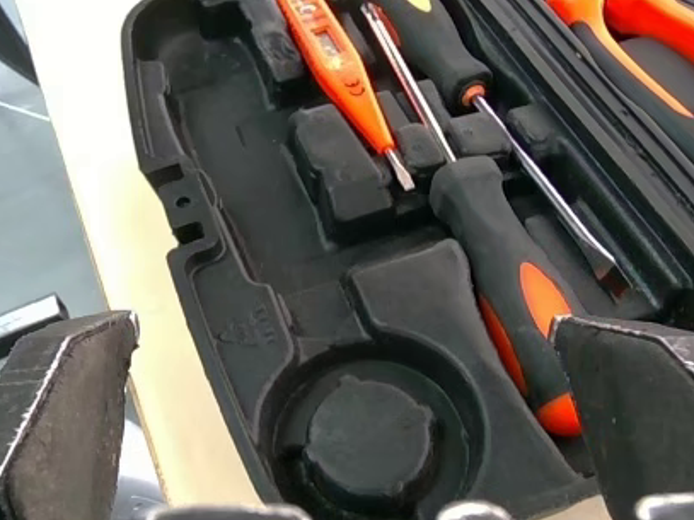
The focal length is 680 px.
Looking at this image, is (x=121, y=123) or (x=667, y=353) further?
(x=121, y=123)

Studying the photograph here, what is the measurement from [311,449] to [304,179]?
0.104 metres

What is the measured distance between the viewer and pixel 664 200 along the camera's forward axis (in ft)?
0.689

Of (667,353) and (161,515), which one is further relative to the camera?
(667,353)

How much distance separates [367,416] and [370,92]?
0.393ft

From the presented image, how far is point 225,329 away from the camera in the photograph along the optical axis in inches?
7.53

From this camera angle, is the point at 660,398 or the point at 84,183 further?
the point at 84,183

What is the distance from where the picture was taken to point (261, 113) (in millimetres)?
272

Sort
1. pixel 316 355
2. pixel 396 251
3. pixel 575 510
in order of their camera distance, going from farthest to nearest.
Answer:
pixel 396 251, pixel 316 355, pixel 575 510

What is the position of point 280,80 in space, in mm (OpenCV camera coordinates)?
(-26, -69, 266)

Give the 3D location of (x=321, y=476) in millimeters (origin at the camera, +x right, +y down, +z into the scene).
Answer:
(-6, 56, 171)

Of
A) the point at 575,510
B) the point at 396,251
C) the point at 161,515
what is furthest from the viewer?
the point at 396,251

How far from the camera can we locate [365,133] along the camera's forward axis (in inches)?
9.35

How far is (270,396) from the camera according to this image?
179mm

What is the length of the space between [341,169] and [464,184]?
1.60 inches

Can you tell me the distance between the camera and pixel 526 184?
0.236 meters

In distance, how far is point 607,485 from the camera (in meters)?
0.091

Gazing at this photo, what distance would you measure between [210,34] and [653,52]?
6.91 inches

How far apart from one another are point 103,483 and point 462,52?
8.70 inches

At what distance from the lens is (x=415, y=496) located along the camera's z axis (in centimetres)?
17.0

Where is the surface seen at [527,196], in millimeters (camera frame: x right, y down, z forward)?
(61, -21, 235)

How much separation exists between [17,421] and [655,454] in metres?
0.069

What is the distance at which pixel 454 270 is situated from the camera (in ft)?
0.660
